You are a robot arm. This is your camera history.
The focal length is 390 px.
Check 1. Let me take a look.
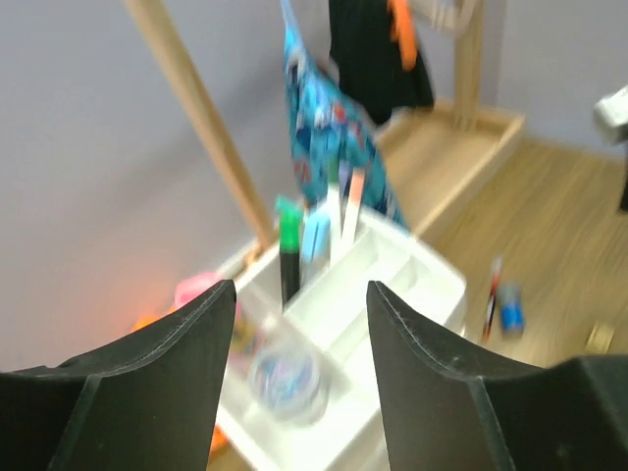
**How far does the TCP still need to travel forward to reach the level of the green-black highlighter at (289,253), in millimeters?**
147 millimeters

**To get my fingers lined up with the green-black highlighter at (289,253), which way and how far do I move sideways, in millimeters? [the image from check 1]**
left by 19 millimeters

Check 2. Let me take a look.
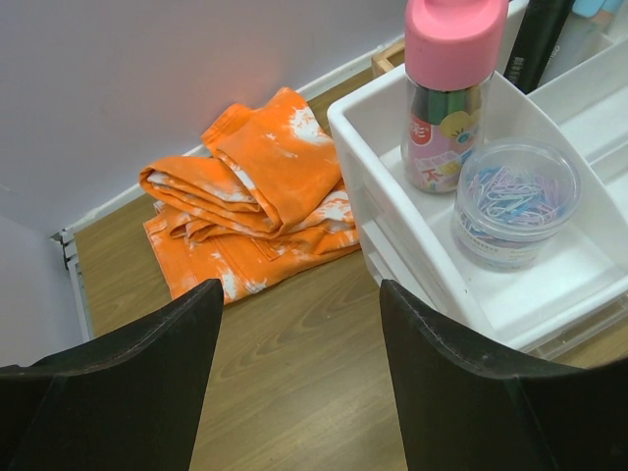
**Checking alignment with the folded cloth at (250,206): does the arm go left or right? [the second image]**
left

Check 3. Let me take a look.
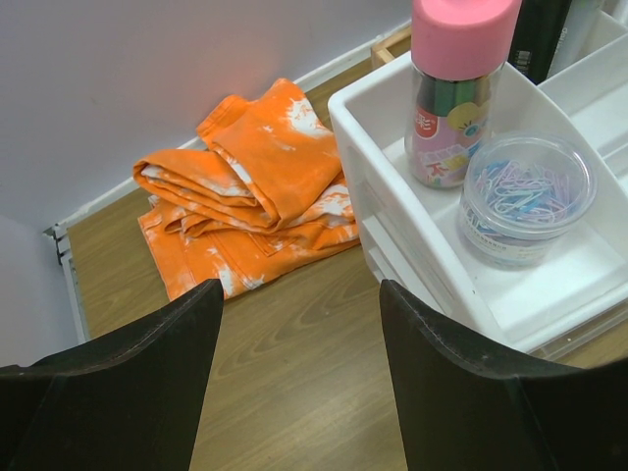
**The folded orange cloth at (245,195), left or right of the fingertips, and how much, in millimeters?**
left by 77 millimeters

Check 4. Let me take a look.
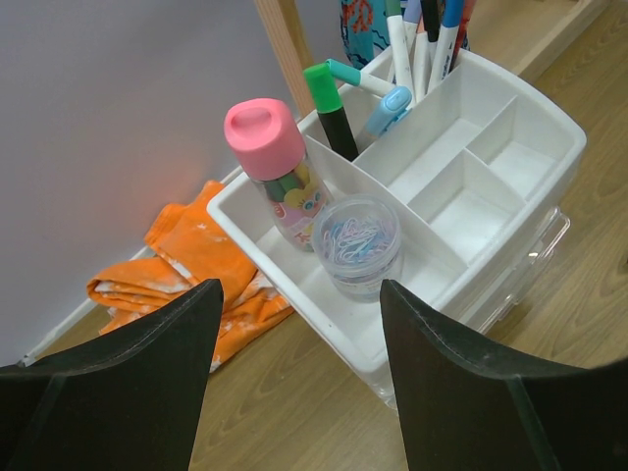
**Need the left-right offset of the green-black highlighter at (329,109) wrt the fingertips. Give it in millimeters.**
right by 16 millimeters

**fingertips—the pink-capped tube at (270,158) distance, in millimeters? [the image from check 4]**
102 millimeters

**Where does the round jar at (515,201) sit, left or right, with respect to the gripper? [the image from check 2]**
right

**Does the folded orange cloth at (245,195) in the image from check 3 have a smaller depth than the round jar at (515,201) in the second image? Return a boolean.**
false

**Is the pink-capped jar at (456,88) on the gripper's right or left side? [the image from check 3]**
right

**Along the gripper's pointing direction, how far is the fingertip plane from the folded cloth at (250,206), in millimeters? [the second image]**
247 millimeters

